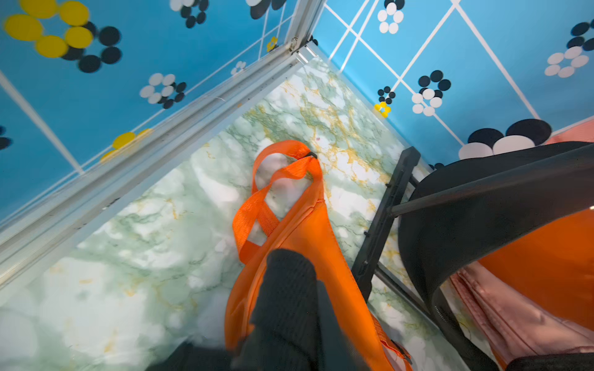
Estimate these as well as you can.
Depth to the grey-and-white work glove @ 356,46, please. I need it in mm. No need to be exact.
Not in the image

Depth to pixel 259,16, please. I need it in mm. No need to be exact.
327 mm

